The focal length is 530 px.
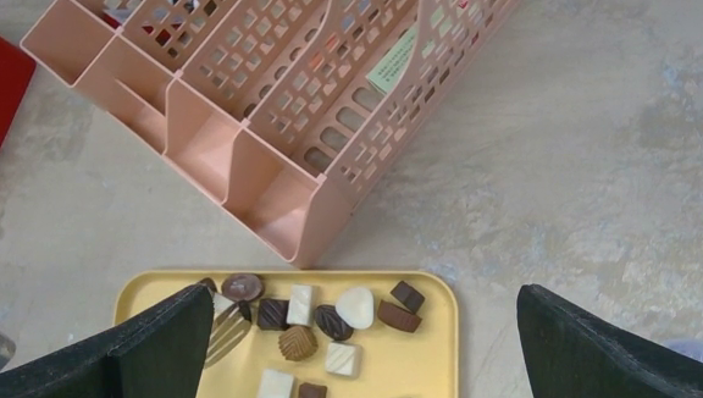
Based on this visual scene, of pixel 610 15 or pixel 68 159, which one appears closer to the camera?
pixel 610 15

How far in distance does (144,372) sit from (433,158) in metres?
0.383

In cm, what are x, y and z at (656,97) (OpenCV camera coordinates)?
(25.1, -8.4, 43.3)

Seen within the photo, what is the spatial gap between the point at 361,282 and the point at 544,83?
0.233 metres

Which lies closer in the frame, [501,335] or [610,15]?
[501,335]

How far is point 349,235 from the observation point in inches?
18.12

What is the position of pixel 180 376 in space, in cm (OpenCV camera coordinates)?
(-4.0, 4.2, 12.2)

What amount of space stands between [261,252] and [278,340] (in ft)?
0.274

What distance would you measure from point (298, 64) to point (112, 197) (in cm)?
24.6

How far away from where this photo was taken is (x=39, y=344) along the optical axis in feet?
1.644

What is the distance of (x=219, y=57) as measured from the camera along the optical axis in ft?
1.558

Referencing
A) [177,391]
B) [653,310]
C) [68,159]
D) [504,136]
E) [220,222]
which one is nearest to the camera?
[177,391]

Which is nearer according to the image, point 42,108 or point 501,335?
point 501,335

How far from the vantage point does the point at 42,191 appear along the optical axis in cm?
55.5

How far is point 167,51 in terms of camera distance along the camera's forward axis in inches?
20.35

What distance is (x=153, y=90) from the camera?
506mm

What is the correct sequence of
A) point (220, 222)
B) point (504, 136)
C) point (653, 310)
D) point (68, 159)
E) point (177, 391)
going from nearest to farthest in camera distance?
point (177, 391) < point (653, 310) < point (504, 136) < point (220, 222) < point (68, 159)

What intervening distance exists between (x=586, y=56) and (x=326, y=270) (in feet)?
0.951

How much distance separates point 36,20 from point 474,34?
0.502 metres

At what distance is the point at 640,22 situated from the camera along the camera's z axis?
45.6 cm

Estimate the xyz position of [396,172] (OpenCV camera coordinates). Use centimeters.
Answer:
(3.9, -2.2, 46.7)

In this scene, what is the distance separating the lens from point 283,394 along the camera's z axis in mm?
412

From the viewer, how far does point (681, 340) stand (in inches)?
13.35
